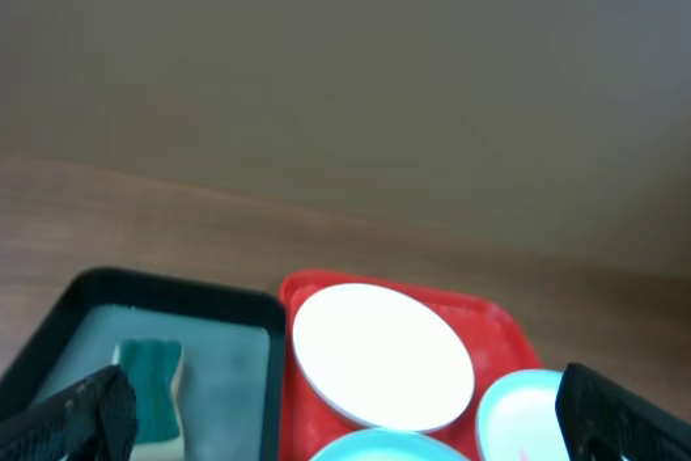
**Question:** Would the sponge mostly fit inside a crop of the image's left half?
**Answer:** yes

**Question:** From the camera's perspective, if the gripper moves sideways to knock the sponge aside, is the gripper side closest to the sponge its right or left?
**Answer:** left

